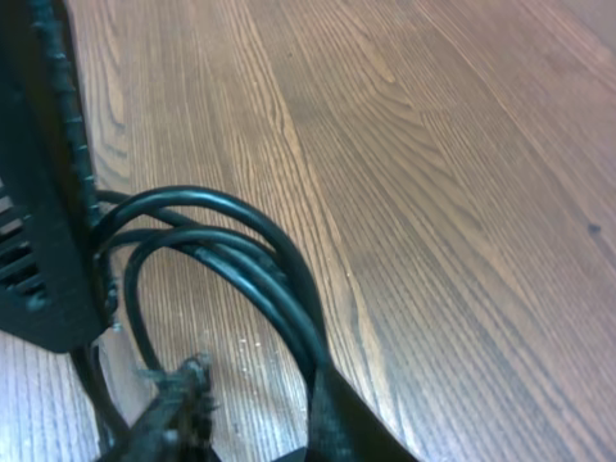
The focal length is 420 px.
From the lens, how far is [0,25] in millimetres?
57

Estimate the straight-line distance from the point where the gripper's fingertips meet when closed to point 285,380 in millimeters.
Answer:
203

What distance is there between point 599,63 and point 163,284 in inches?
20.22

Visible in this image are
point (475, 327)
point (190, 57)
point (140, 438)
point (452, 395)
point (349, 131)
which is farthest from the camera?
point (190, 57)

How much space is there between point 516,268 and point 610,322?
2.80 inches

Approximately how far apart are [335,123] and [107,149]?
0.726 feet

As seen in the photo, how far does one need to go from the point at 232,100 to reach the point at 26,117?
1.229 ft

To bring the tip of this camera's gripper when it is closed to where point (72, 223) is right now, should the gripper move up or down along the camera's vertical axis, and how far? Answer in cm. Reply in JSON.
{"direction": "up", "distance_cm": 3.6}

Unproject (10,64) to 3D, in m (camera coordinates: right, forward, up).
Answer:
(-0.046, 0.060, 0.026)

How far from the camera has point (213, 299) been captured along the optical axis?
0.31 m

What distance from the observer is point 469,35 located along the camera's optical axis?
49.8cm

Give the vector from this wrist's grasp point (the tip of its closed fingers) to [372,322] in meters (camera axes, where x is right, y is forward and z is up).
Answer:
(0.056, 0.217, -0.033)

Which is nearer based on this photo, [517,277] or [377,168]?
[517,277]

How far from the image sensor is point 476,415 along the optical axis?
0.28 metres

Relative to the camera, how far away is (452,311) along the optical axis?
1.055 ft

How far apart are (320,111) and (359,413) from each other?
15.00 inches

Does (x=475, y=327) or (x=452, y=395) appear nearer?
(x=452, y=395)

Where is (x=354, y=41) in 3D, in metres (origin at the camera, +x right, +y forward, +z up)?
(0.052, 0.480, 0.217)

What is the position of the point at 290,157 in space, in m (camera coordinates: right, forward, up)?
(-0.017, 0.387, 0.069)

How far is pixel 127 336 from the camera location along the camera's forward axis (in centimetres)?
29.1

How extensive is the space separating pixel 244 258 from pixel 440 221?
290 mm

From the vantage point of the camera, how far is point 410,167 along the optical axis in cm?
39.0

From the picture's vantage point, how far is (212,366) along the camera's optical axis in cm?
28.6

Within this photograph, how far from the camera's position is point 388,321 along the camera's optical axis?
31.3 cm

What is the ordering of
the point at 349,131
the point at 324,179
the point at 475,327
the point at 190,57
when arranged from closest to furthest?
the point at 475,327
the point at 324,179
the point at 349,131
the point at 190,57

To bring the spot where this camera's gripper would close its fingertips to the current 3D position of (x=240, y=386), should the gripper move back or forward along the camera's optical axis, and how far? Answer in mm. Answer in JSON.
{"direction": "forward", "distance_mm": 186}

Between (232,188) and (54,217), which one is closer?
(54,217)
